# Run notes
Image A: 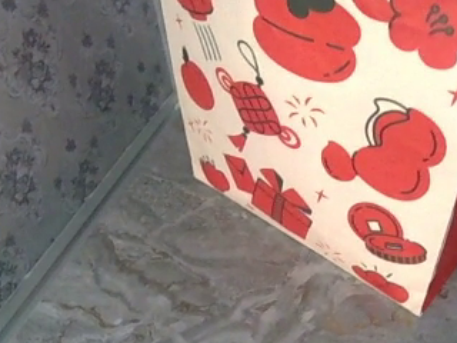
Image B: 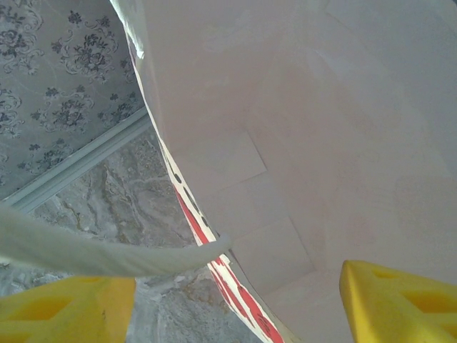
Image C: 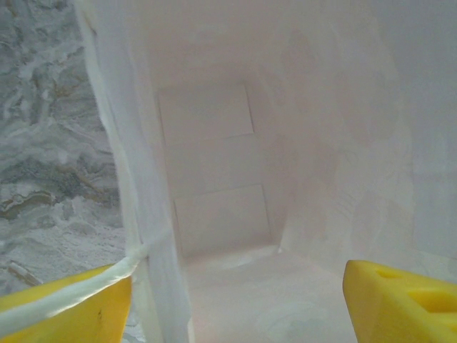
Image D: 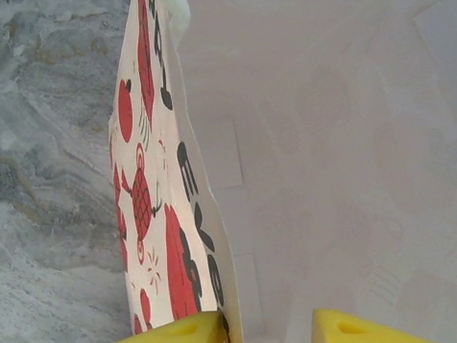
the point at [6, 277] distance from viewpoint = 287 millimetres.
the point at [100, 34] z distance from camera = 345 millimetres.
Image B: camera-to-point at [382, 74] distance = 189 millimetres.
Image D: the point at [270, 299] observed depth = 327 millimetres.
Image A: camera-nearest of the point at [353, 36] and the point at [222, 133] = The point at [353, 36].
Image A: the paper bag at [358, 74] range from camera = 257 millimetres.
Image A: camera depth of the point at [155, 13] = 562 millimetres.
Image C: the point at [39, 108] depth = 320 millimetres.
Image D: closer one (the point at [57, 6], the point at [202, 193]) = The point at [202, 193].
